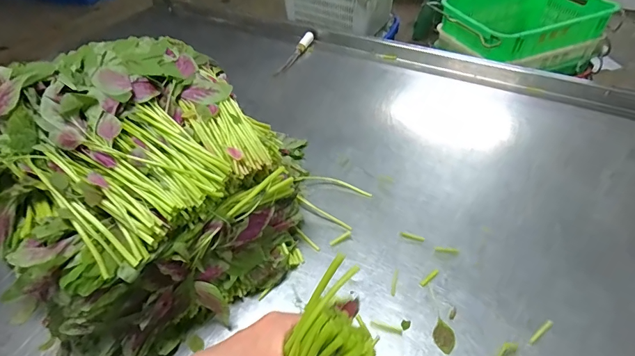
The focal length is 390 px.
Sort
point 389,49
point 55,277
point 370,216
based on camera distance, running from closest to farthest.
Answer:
1. point 55,277
2. point 370,216
3. point 389,49

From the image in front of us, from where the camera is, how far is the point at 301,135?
82.8 centimetres

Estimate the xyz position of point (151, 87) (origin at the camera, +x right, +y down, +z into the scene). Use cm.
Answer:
(-23.7, -13.0, 56.1)

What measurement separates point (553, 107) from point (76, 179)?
88.8 cm

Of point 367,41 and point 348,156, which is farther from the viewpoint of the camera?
point 367,41

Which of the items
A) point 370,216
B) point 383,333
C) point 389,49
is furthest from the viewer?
point 389,49

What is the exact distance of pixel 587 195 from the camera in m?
0.666

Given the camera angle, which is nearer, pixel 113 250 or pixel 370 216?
pixel 113 250

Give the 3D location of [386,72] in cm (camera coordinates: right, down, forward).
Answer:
(17.2, -26.5, 98.6)

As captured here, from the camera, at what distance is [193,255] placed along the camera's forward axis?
49.5cm

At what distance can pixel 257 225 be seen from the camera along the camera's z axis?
0.564 m

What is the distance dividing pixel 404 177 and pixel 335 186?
0.129 m

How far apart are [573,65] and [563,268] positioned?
1333 millimetres

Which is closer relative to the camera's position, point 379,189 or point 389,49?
point 379,189

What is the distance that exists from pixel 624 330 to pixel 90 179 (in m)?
0.689

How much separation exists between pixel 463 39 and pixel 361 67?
74.7 centimetres

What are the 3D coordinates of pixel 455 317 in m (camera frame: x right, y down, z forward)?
(0.191, 0.193, 0.542)

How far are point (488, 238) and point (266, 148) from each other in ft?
1.244

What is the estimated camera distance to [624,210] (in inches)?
25.06

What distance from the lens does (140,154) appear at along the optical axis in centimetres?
49.1

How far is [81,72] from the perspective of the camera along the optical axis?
545 millimetres

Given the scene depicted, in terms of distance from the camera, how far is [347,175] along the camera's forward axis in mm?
745

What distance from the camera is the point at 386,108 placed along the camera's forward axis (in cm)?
87.7
